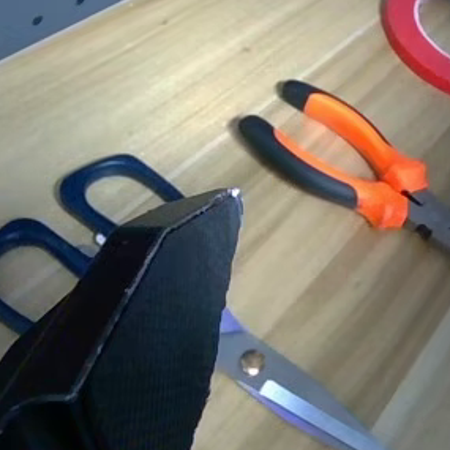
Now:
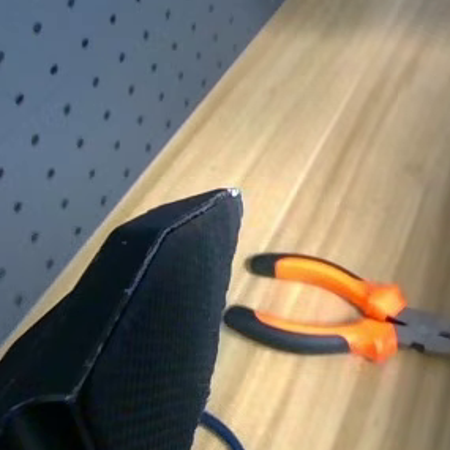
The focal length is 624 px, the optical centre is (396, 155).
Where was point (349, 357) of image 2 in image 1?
[351, 214]
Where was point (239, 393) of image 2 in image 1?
hidden
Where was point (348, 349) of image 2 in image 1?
[354, 204]
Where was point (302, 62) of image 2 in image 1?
out of view
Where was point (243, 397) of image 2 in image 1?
hidden
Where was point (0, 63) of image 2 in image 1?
out of view
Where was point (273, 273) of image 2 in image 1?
[303, 106]
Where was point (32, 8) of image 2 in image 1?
out of view
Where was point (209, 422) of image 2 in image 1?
hidden
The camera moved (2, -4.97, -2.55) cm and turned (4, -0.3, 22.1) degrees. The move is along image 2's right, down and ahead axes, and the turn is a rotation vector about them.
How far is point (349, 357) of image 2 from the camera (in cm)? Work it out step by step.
Match in image 1: (351, 214)
Lens distortion: small
Corrected for the turn = (351, 214) rotated by (-4, 0.3, -22.1) degrees = (388, 269)
Shift in y = 269 − 357 = -88 px
Pixels from centre = 269 − 155 = 114 px
Depth = (focal length × move down − pixels from centre × move ahead) / shift = (624 × (-4.97) − 114 × (-2.55)) / (-88) = (-3101.28 − (-290.7)) / (-88) = -2810.58 / (-88) = 31.9 cm
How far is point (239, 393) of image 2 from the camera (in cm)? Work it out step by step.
Match in image 1: hidden, so can't triangulate
Depth by eye ≈ 29.8 cm
